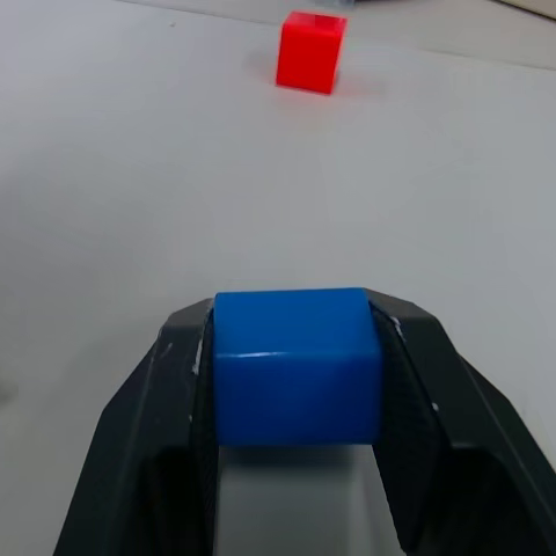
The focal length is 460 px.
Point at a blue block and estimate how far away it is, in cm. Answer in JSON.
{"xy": [295, 353], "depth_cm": 7.5}
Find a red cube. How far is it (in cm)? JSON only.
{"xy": [312, 37], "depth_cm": 19.2}
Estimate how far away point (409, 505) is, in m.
0.07
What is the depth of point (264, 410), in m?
0.08
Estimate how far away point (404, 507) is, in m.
0.07
